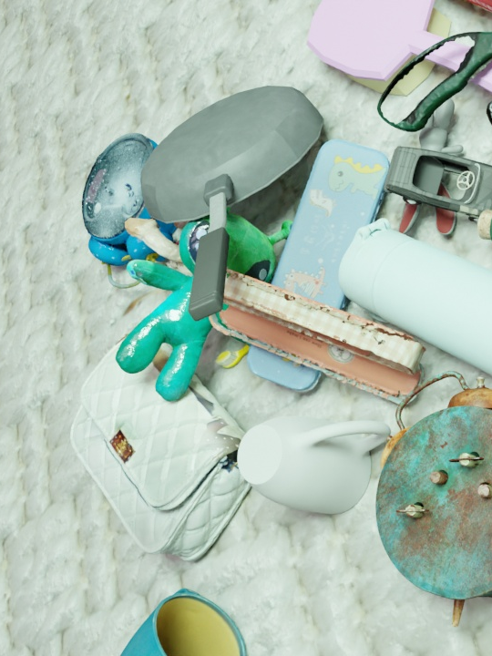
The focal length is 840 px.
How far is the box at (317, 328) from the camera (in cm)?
63.8
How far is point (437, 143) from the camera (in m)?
0.64
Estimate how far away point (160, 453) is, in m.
0.71
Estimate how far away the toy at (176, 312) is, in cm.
72.0
